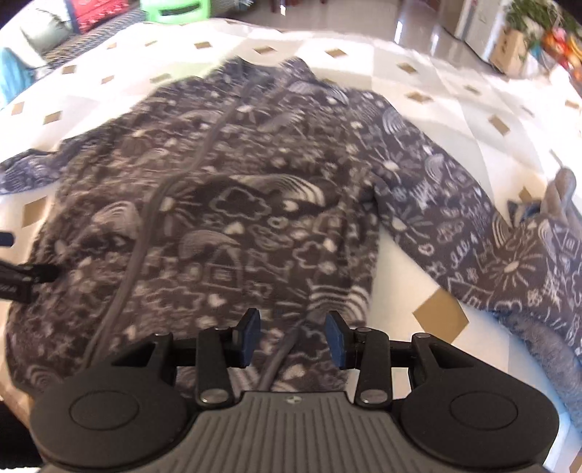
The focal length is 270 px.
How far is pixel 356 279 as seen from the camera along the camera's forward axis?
20.2 cm

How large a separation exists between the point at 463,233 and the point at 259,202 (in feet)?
0.636

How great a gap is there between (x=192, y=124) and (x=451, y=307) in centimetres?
34.2

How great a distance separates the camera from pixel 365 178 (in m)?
0.227

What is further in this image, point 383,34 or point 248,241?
point 383,34

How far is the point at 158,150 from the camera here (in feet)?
0.919

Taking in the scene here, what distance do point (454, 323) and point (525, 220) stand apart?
0.151 m

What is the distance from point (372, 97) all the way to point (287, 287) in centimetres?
27.3

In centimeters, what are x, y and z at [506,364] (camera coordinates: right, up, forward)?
(19.4, -10.1, 17.4)

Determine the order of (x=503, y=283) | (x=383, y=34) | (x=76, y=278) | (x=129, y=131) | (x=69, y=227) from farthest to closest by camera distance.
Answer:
(x=383, y=34) > (x=129, y=131) > (x=69, y=227) > (x=76, y=278) > (x=503, y=283)

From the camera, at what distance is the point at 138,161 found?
27.5 cm

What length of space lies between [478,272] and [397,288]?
8.6cm

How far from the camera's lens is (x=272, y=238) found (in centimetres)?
22.7

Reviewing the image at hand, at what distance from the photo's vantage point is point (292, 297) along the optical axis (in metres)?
0.191

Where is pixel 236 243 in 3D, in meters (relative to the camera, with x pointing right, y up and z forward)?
(-0.044, 0.007, 0.209)

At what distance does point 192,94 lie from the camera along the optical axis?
0.323m

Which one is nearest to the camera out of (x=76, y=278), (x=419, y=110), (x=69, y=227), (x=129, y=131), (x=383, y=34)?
(x=76, y=278)

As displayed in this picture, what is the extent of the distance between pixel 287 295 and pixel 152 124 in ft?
0.953

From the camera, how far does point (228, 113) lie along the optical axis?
0.301 meters

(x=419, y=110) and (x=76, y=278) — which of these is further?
(x=419, y=110)

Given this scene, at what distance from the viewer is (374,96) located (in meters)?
0.303

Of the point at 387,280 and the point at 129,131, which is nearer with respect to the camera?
the point at 387,280

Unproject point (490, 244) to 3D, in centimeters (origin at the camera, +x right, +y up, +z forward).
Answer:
(20.4, 0.9, 22.7)
